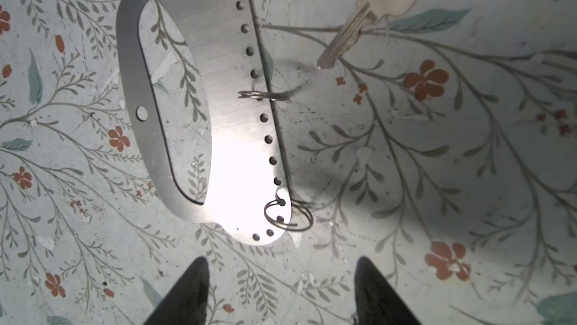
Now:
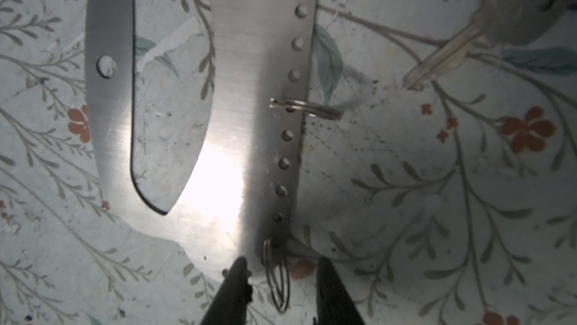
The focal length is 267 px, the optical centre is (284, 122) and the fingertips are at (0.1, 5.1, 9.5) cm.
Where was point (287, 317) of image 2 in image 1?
[273, 264]
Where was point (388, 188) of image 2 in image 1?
[326, 148]
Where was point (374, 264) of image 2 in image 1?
[330, 211]
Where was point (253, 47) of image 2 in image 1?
[223, 65]
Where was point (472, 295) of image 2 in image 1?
[416, 229]
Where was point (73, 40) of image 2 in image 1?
[105, 84]
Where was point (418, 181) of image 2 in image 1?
[348, 138]
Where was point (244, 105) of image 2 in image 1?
[229, 107]
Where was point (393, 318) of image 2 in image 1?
[355, 256]
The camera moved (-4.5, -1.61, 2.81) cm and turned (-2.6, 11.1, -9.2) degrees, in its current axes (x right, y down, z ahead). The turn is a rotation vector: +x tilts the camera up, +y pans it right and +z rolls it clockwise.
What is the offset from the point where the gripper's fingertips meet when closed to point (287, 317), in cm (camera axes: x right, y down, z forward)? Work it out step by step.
Same point in image 1: (273, 264)
Lens distortion: small
With the camera's turn undone = (273, 264) rotated by (2.6, -11.1, 9.2) degrees = (199, 246)
Parallax in x = 199 - 287 = -88 px
Pixels from centre = 199 - 284 = -85 px
Depth = (focal length · move right - pixels from centre · move ahead) / parallax = (267 · (-4.5) - (-85) · 2.81) / (-88) = (-1201.5 - (-238.85)) / (-88) = -962.65 / (-88) = 10.9 cm
Right of the camera ≈ 0.1 cm
Down from the camera ≈ 7.4 cm
Offset = (right, down, depth) - fingertips = (0.1, 7.4, 10.9) - (0.1, 5.1, 9.5) = (0.0, 2.3, 1.4) cm
Between the fingers? no
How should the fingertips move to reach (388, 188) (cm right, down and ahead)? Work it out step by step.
Same point in image 1: (326, 148)
Lens distortion: small
With the camera's turn undone = (326, 148) rotated by (2.6, -11.1, 9.2) degrees = (270, 138)
Parallax in x = 270 - 388 = -118 px
Pixels from centre = 270 - 284 = -14 px
Depth = (focal length · move right - pixels from centre · move ahead) / parallax = (267 · (-4.5) - (-14) · 2.81) / (-118) = (-1201.5 - (-39.34)) / (-118) = -1162.16 / (-118) = 9.8 cm
Right of the camera = (x - centre x) · depth / focal length = (388 - 284) · 9.8 / 267 = 3.8 cm
Down from the camera = (y - centre y) · depth / focal length = (188 - 122) · 9.8 / 267 = 2.4 cm
Offset = (right, down, depth) - fingertips = (3.8, 2.4, 9.8) - (0.1, 5.1, 9.5) = (3.7, -2.7, 0.3) cm
Between the fingers? no
